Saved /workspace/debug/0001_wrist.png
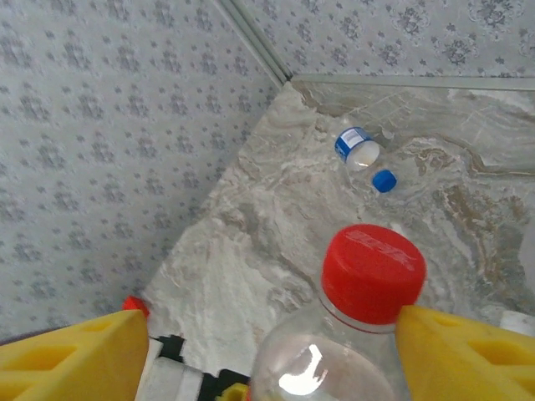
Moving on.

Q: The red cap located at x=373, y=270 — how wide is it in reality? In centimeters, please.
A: about 2.8 cm
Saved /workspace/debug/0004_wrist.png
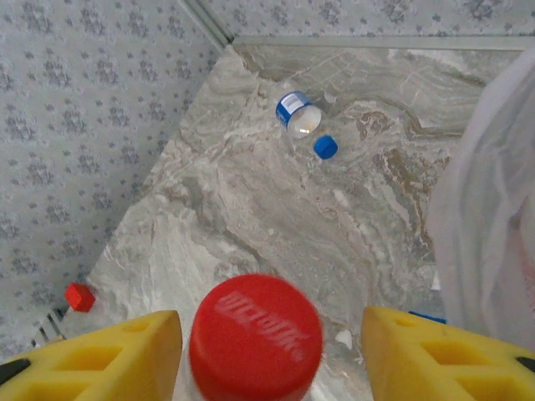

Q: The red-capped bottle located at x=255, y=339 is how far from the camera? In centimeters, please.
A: about 6.5 cm
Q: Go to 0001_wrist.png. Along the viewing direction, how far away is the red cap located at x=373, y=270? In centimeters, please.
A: about 8.8 cm
